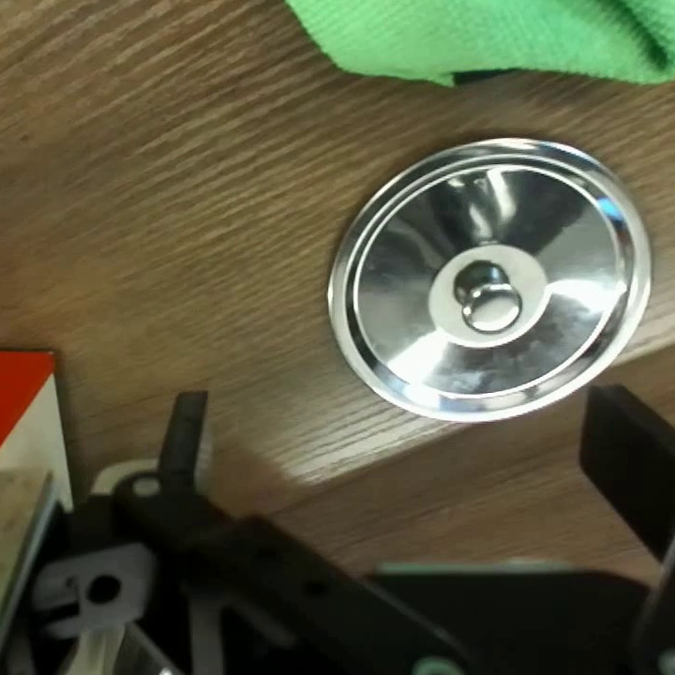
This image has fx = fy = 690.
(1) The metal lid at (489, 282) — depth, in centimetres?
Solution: 21.3
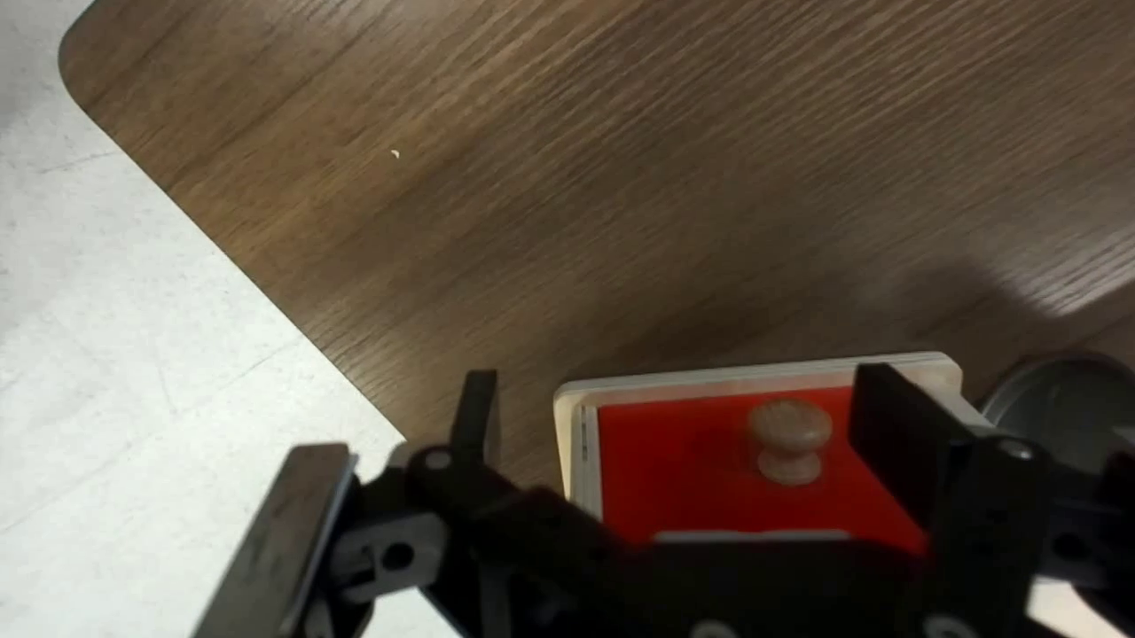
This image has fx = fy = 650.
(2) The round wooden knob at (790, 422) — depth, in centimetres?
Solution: 18.5
